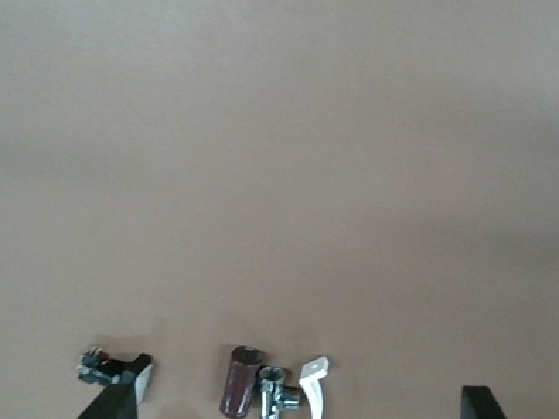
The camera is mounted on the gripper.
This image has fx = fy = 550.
If you stretched a string from the spot at pixel column 232, row 314 straight to the spot at pixel column 487, row 220, how long would it be? Tell me briefly.
Just about 24.5 centimeters.
What's the camera's distance to the spot at pixel column 487, row 220? Tell me briefly.
Roughly 46.0 centimeters.
Is the spot at pixel column 248, row 354 less than 100 centimeters from the camera?
yes
The spot at pixel column 198, row 372 is how far from the camera? Answer in a sentence.
The spot at pixel column 198, row 372 sits about 53.4 centimeters away.
How far from the camera would you say the spot at pixel column 539, row 244 is? Tell me briefly.
Somewhere near 46.0 centimeters.
depth from camera for the spot at pixel column 524, row 279
Answer in a sentence.
The camera is 47.1 centimeters from the spot at pixel column 524, row 279.
How far does the spot at pixel column 159, row 169 lie from the point of view of this shot? Answer in a sentence.
I'd say 48.1 centimeters.
